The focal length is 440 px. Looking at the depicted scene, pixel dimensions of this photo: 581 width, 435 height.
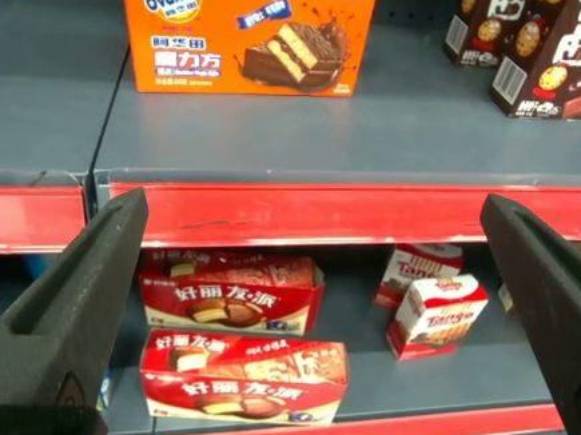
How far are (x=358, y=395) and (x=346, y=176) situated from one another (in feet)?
1.216

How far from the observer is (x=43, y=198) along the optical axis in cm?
23.9

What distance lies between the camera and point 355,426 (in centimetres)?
53.3

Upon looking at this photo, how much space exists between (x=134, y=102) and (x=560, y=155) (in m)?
0.305

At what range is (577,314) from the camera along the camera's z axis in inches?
3.29

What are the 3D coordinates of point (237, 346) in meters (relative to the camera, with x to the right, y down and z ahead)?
(-0.059, 0.140, 0.478)

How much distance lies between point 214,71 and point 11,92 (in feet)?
0.451

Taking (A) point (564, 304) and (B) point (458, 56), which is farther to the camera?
(B) point (458, 56)

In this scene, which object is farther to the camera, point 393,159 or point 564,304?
point 393,159

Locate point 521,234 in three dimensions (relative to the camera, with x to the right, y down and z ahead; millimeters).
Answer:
(54, 4, 104)

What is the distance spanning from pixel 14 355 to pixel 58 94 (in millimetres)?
279

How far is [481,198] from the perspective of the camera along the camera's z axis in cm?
29.0

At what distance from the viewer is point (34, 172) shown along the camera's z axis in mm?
239

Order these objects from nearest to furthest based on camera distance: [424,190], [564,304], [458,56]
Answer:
[564,304] → [424,190] → [458,56]

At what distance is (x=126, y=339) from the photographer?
1.882ft

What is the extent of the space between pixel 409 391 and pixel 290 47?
0.447m

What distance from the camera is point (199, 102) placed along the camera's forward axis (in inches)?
12.19

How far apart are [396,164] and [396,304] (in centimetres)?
39.6

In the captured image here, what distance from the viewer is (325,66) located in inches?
12.50

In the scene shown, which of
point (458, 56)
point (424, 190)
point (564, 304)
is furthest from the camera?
point (458, 56)

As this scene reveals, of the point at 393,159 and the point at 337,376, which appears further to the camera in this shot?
the point at 337,376

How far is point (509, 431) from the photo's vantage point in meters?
0.601

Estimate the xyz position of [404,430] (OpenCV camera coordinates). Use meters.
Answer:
(0.142, 0.269, 0.556)
